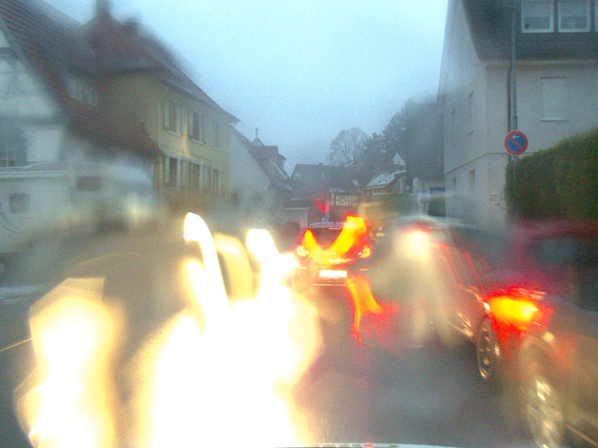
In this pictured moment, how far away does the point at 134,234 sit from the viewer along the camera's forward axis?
52.9 feet

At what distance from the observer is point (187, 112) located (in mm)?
32894

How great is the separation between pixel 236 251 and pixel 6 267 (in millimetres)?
7281

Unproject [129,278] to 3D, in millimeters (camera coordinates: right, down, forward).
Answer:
(-4401, 1360, 15856)

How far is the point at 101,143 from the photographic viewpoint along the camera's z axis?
24399 millimetres

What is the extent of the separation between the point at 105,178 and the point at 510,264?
12475mm

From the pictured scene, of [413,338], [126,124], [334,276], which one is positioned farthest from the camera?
[126,124]

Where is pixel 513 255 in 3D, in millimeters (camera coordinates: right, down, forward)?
(2119, 295, 5894)

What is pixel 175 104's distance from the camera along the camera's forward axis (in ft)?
104

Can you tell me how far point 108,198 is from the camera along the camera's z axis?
630 inches

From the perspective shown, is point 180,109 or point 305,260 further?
point 180,109

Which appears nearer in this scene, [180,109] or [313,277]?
[313,277]

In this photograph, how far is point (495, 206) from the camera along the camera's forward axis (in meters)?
19.7

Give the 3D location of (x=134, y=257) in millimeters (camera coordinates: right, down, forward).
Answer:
(-4319, 839, 16048)

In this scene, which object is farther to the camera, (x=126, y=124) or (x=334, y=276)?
(x=126, y=124)

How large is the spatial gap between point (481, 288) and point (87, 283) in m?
10.6

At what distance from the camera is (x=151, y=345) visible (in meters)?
7.35

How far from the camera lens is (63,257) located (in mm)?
16046

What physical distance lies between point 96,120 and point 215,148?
12.4m

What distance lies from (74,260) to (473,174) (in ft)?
46.6

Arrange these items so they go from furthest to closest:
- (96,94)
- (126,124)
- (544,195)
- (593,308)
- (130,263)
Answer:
(126,124) → (96,94) → (130,263) → (544,195) → (593,308)

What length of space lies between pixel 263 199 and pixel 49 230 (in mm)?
40297

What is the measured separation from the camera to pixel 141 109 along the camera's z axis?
1159 inches
